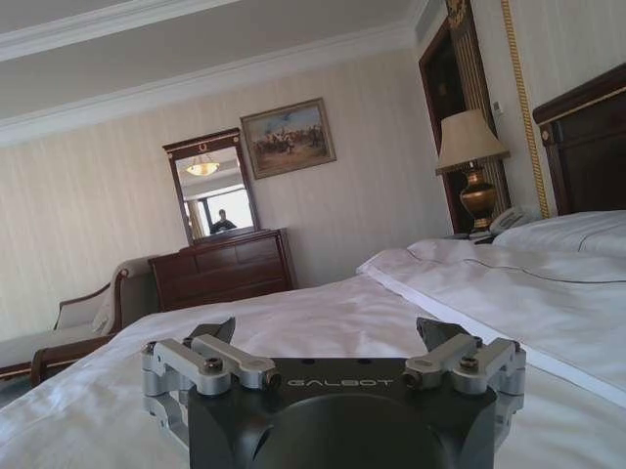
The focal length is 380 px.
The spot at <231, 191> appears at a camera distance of 3610 mm.
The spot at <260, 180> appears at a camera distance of 3634 mm.
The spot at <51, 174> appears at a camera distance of 3690 mm.
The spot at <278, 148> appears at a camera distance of 3601 mm.
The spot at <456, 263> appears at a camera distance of 1056 mm.
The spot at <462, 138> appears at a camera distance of 2221 mm.
